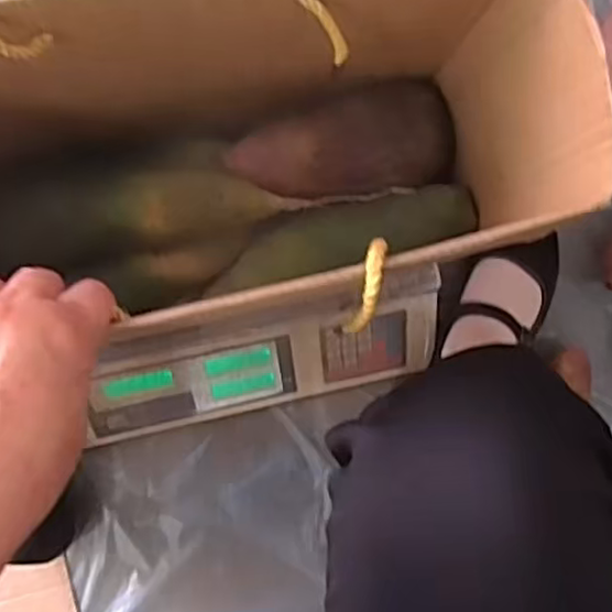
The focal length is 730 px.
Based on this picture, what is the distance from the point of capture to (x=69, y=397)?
0.925ft

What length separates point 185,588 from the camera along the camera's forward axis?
679mm

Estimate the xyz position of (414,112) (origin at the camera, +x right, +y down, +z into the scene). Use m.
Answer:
(0.078, -0.134, 0.511)

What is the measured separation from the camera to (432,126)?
20.33 inches

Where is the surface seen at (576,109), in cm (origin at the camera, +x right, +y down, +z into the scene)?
(13.9, -9.9, 36.5)

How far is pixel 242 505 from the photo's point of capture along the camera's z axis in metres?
0.68

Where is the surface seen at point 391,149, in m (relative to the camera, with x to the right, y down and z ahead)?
(0.061, -0.108, 0.507)

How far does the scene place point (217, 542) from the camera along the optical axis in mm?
681

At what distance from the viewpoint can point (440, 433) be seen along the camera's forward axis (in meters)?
0.28

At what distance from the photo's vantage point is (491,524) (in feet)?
0.88

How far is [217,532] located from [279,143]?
0.37m

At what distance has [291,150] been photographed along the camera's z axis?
0.51m

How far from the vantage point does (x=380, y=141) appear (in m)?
0.50
